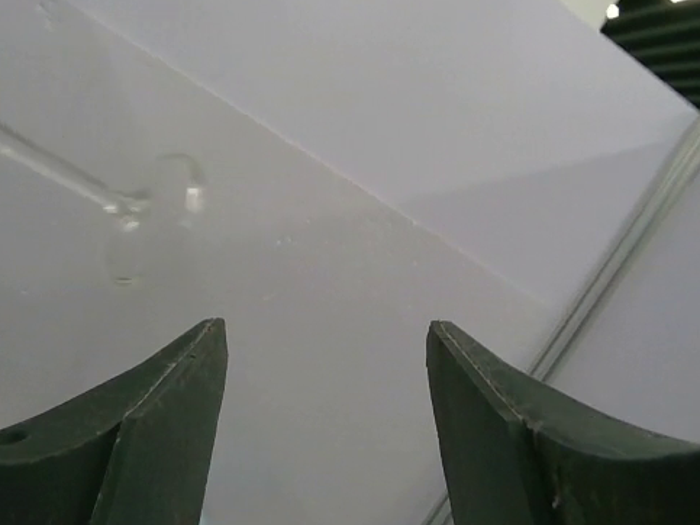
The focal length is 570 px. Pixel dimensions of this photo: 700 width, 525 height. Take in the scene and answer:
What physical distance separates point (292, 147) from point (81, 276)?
32.5cm

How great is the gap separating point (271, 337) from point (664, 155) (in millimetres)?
648

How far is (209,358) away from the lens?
128 mm

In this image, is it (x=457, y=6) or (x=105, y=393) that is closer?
(x=105, y=393)

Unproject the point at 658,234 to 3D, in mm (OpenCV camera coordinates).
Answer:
(460, -42, 858)

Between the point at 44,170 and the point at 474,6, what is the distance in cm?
59.5

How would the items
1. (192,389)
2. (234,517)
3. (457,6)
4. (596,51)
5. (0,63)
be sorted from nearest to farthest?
(192,389) → (0,63) → (457,6) → (596,51) → (234,517)

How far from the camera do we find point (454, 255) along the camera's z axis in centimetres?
83.9

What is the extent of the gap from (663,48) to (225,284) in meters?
2.942

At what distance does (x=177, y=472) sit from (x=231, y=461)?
802mm

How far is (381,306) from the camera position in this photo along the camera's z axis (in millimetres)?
835

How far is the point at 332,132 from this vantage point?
75.9cm

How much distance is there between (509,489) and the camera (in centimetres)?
8.1

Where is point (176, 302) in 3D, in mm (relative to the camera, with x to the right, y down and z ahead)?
(-238, 54, 772)

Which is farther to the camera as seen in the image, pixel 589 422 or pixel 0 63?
pixel 0 63

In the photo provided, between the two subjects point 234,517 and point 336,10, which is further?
point 234,517

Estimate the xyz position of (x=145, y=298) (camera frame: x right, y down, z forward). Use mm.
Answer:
(-277, 48, 762)

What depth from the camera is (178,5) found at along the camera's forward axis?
2.243ft

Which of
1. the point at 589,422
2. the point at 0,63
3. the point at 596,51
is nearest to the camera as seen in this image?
the point at 589,422

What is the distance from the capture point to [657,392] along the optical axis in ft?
2.359

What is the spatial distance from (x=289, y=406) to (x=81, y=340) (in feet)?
1.004

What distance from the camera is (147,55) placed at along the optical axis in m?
0.690

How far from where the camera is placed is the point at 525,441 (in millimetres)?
75
